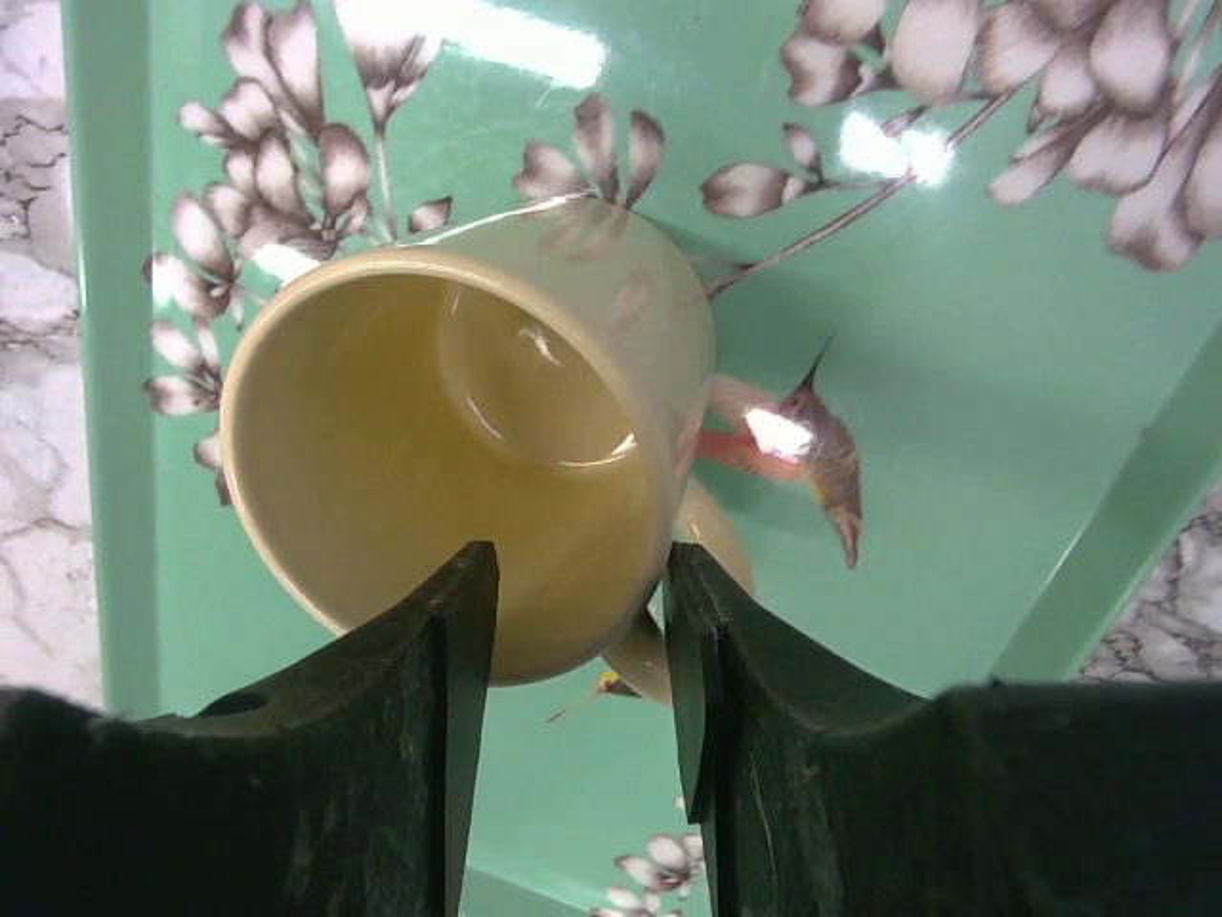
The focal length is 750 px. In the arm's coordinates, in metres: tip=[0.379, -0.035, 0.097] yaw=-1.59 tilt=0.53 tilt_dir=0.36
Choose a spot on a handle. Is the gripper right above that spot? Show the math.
Handle: pixel (638, 658)
Spot straight below the gripper: (634, 443)
Error right in the picture ≈ 0.012 m
Error up in the picture ≈ -0.027 m
Picture right, in the arm's axes = (cos(yaw), sin(yaw)) = (cos(-1.59), sin(-1.59)) = (-0.019, -1.000)
Picture up, in the arm's axes = (-sin(yaw), cos(yaw)) = (1.000, -0.019)
Move = error right * picture right + error up * picture up = 0.012 * (-0.019, -1.000) + (-0.027) * (1.000, -0.019) = (-0.027, -0.011) m
Goal = tip + move = (0.379, -0.035) + (-0.027, -0.011) = (0.352, -0.046) m
Length of the move = sqrt((-0.027)^2 + (-0.011)^2) = 0.029 m
Lined up (within 0.02 m)? 0.029 >= 0.02, so no
